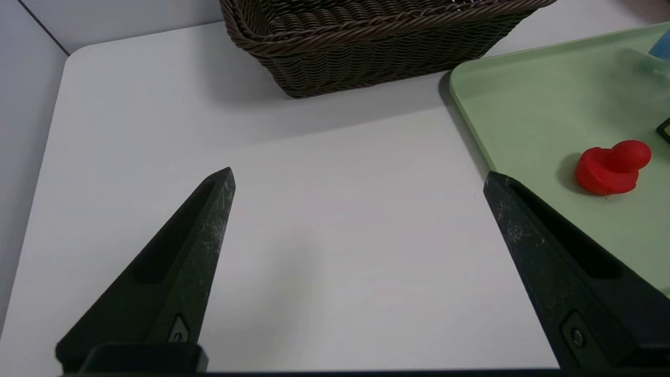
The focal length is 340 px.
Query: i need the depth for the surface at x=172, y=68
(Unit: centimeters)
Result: I'd estimate 39.9 centimeters.
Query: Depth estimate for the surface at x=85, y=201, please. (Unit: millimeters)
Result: The camera is 316 millimeters from the surface at x=85, y=201.
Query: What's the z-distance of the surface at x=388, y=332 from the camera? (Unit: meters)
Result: Around 0.249 meters.
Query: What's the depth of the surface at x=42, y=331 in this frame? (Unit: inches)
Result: About 10.3 inches.
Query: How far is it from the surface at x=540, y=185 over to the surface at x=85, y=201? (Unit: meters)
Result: Just about 0.421 meters.
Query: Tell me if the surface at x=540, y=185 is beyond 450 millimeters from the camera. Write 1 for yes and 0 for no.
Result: 0
